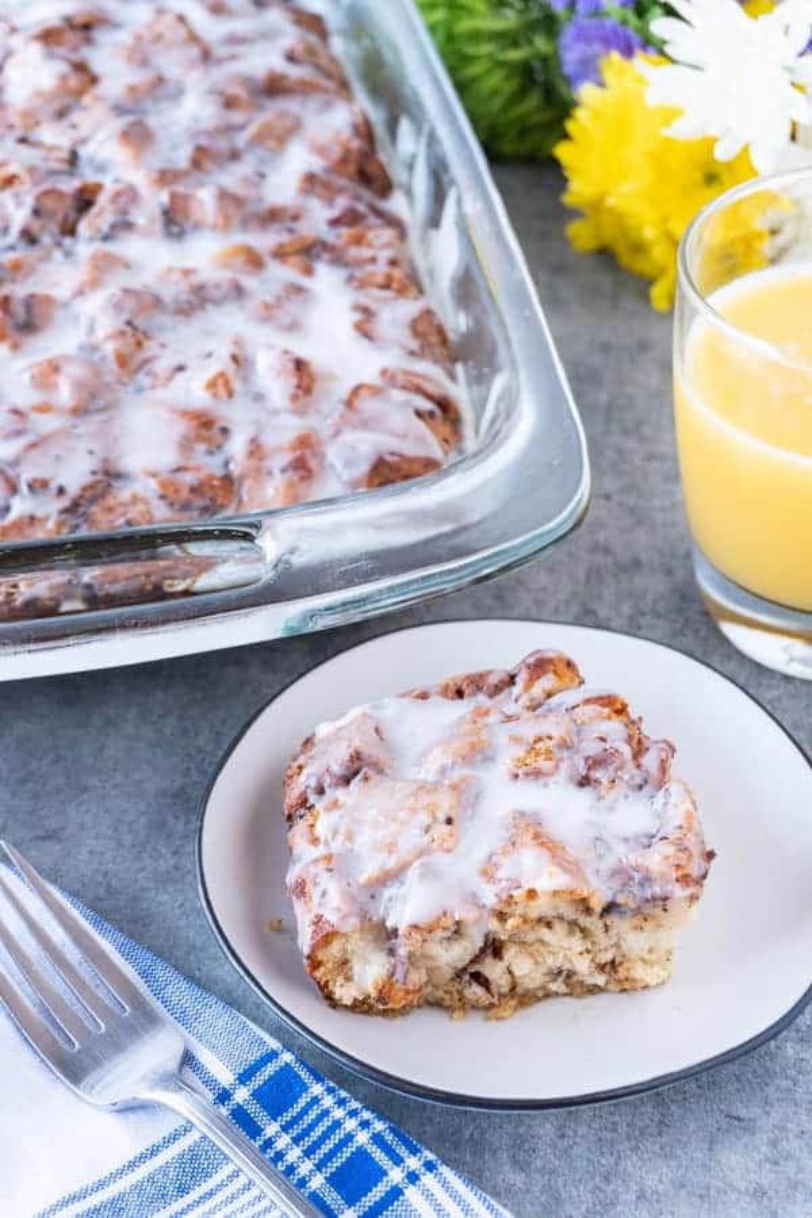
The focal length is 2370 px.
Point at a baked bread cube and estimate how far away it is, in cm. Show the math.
Location: (487, 846)
Opposite edges: (292, 866), (698, 826)
Size in pixels = √((698 - 292)² + (866 - 826)²) = 408 px
Real size ≈ 8.3 cm
Distance from the camera = focal length · real size / size in pixels = 2370 · 8.3 / 408 = 48.2 cm
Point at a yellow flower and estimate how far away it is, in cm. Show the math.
Location: (636, 177)
Opposite edges: (604, 61), (669, 307)
Size in pixels = √((669 - 604)² + (307 - 61)²) = 254 px
Real size ≈ 7.1 cm
Distance from the camera = focal length · real size / size in pixels = 2370 · 7.1 / 254 = 66.2 cm
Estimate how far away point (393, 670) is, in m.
0.547
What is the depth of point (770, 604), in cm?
57.3
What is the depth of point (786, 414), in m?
0.544
